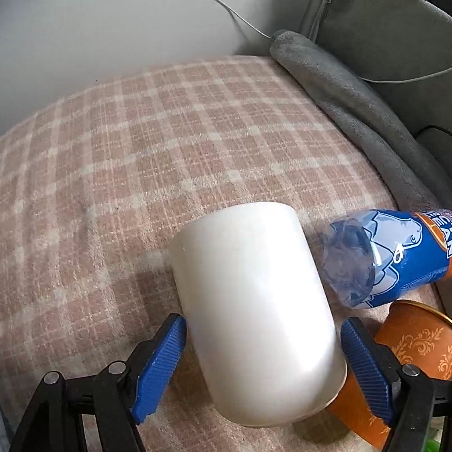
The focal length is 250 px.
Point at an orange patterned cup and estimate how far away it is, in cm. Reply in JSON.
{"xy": [424, 338], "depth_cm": 11.4}
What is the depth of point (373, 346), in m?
0.09
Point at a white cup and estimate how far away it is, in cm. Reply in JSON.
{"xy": [249, 287], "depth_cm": 9.5}
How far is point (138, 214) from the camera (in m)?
0.16
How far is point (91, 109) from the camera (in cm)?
18.5
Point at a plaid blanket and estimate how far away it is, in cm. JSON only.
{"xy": [79, 198], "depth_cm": 15.3}
